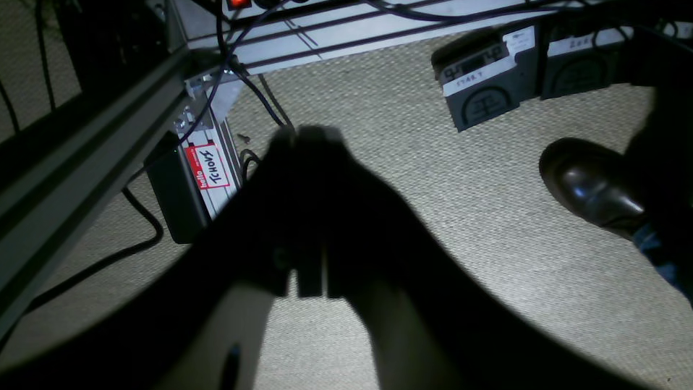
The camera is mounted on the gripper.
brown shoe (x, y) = (592, 186)
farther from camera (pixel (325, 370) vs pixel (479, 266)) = pixel (325, 370)
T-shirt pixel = not visible
